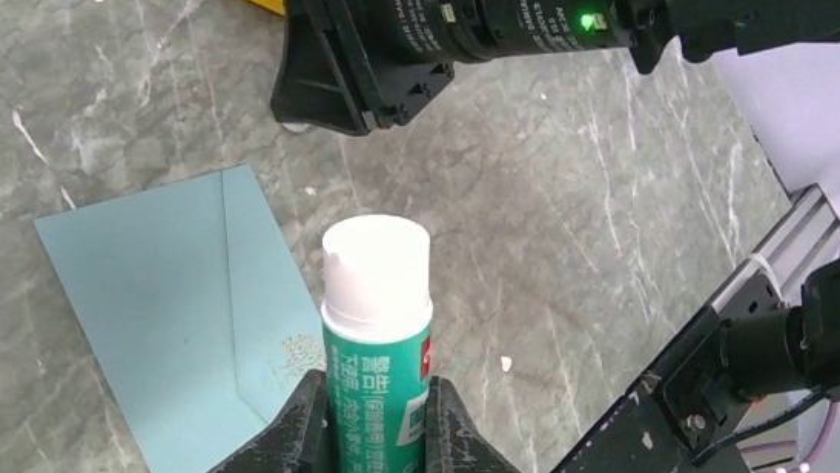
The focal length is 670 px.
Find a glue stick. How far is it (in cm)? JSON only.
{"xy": [375, 244], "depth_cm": 10.3}
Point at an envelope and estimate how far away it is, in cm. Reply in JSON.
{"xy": [171, 258], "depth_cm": 32.5}
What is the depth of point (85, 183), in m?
0.32
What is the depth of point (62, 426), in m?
0.28
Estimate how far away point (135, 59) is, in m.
0.34
